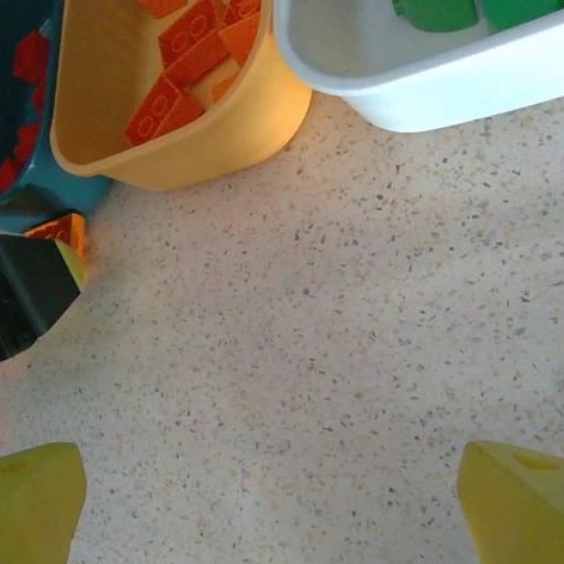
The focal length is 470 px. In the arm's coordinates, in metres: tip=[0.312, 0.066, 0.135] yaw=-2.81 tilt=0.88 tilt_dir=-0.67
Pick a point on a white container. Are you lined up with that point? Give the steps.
White container: at (409, 78)
Going straight down, the gripper lands at: (435, 436)
Offset right in the image ≈ 0.021 m (measured parallel to the ground, though from here the point appears left of the landing spot)
Offset up in the image ≈ 0.119 m
Image right, in the arm's axes = (cos(yaw), sin(yaw)) = (cos(-2.81), sin(-2.81)) = (-0.946, -0.326)
Image up, in the arm's axes = (-sin(yaw), cos(yaw)) = (0.326, -0.946)
Move = offset right × image right + offset up × image up = 0.021 × (-0.946, -0.326) + 0.119 × (0.326, -0.946) = (0.019, -0.119) m
Goal = tip + move = (0.312, 0.066) + (0.019, -0.119) = (0.331, -0.053) m
Length of the move = √(0.019² + (-0.119)²) = 0.121 m
Lined up (within 0.02 m)? 0.121 ≥ 0.02, so no
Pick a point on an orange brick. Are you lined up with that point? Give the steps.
Orange brick: at (239, 36)
Going straight down, the gripper lands at: (435, 436)
Offset right in the image ≈ -0.070 m
Offset up in the image ≈ 0.204 m
Image right, in the arm's axes = (cos(yaw), sin(yaw)) = (cos(-2.81), sin(-2.81)) = (-0.946, -0.326)
Image up, in the arm's axes = (-sin(yaw), cos(yaw)) = (0.326, -0.946)
Move = offset right × image right + offset up × image up = -0.070 × (-0.946, -0.326) + 0.204 × (0.326, -0.946) = (0.133, -0.170) m
Goal = tip + move = (0.312, 0.066) + (0.133, -0.170) = (0.445, -0.104) m
Length of the move = √(0.133² + (-0.170)²) = 0.216 m
Lined up (within 0.02 m)? 0.216 ≥ 0.02, so no
